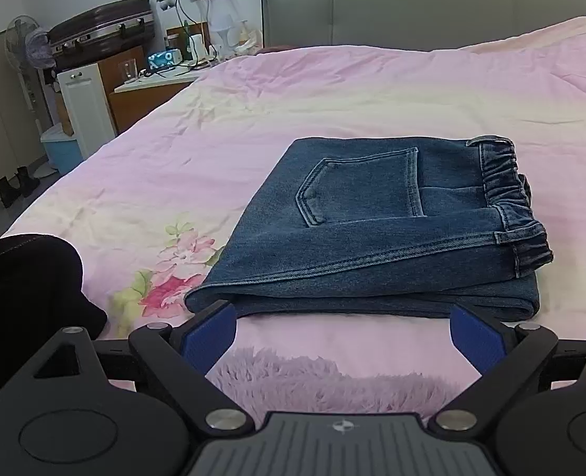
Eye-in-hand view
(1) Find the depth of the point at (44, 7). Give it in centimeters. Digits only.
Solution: 227.0
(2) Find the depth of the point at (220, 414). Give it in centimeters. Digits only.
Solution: 6.7
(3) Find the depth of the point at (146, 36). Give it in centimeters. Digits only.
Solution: 191.5
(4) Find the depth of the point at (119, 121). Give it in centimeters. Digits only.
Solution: 189.3
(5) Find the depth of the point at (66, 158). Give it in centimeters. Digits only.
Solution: 245.4
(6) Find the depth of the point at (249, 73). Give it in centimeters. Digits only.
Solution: 107.3
